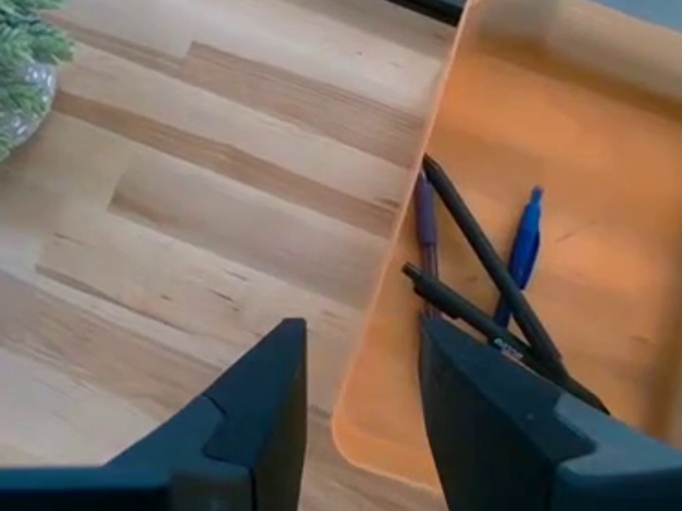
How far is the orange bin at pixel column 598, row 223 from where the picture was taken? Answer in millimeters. 362 millimeters
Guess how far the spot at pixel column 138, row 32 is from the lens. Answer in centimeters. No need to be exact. 35 centimeters
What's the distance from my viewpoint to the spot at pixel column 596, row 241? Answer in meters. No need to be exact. 0.36 meters
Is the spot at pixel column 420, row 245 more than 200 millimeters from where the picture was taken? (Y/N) Y
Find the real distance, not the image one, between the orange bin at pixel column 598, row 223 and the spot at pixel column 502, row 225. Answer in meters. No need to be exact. 0.06 meters
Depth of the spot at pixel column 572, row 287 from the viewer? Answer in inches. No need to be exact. 14 inches
